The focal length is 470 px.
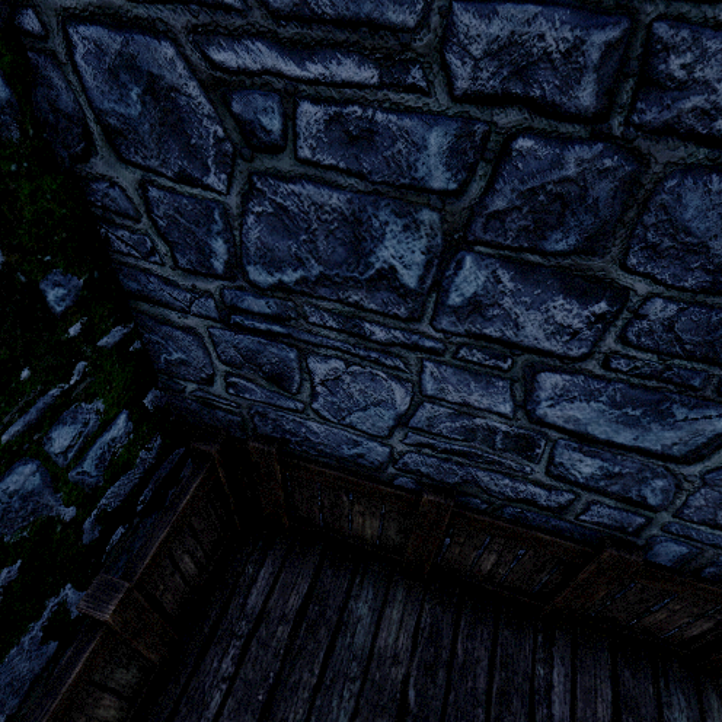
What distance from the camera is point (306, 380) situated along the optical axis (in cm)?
220

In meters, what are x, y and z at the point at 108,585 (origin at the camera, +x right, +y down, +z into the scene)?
(-1.15, 1.03, 2.07)

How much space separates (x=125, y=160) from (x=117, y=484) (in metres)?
1.62

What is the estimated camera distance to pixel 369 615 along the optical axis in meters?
3.01

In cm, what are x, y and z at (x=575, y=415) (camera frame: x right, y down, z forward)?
(85, 22, 183)

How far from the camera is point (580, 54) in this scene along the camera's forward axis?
1105 millimetres

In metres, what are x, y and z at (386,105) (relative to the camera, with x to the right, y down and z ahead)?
(0.07, -0.69, 1.31)

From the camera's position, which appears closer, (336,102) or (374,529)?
(336,102)

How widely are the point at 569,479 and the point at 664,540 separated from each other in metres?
0.60

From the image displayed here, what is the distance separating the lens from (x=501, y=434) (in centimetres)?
204

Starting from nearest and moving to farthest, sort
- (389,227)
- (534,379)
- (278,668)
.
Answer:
(389,227), (534,379), (278,668)

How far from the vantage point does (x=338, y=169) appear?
4.81 ft

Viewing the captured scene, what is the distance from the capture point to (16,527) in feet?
6.17

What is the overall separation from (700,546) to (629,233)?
1692mm

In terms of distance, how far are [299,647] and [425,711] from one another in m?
0.85

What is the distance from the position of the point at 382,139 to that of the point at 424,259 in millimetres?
395

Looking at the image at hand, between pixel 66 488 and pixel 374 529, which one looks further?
pixel 374 529

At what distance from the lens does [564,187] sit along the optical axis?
4.26ft

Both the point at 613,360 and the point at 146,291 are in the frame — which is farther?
the point at 146,291

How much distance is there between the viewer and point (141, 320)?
2285 mm

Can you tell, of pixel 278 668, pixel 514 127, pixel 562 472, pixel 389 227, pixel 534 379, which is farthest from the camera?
pixel 278 668

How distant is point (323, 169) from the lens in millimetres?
1482

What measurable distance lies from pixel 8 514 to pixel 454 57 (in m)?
2.21
